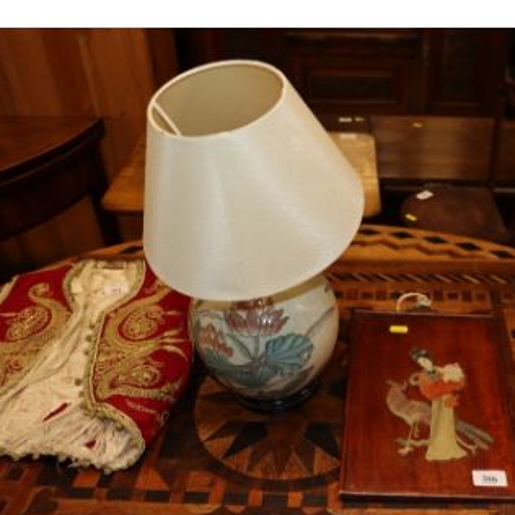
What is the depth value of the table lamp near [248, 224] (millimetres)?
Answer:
About 1175 millimetres.
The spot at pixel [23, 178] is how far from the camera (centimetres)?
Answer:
About 177.0 centimetres.
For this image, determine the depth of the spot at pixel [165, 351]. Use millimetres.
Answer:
About 1437 millimetres.
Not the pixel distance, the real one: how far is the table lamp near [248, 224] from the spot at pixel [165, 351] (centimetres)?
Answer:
About 36.6 centimetres.
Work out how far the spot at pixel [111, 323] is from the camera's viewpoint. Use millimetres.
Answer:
About 1485 millimetres.
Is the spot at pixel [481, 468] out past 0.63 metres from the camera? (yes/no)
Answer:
Yes.
